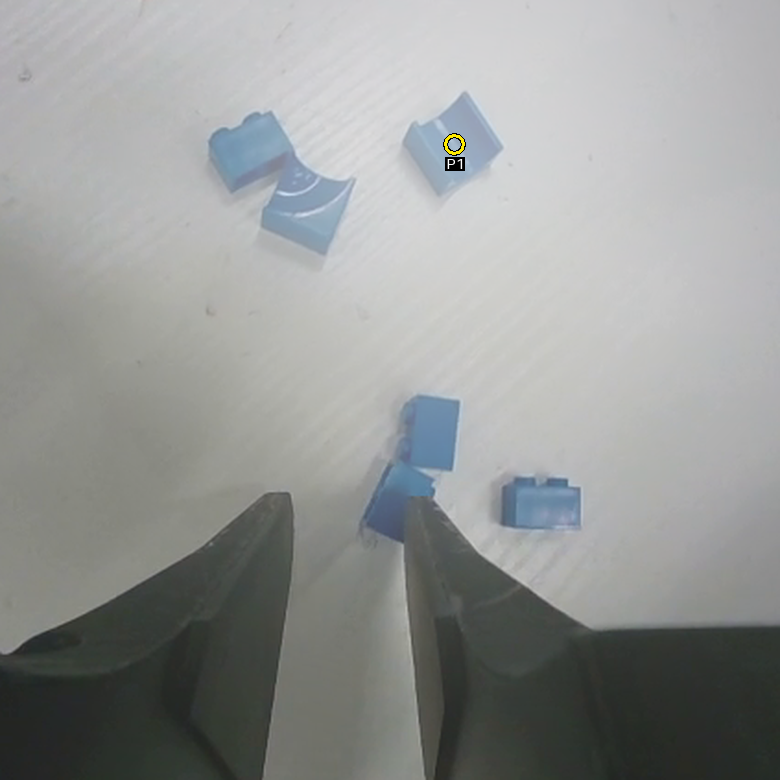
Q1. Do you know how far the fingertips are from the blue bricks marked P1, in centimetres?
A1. 9 cm

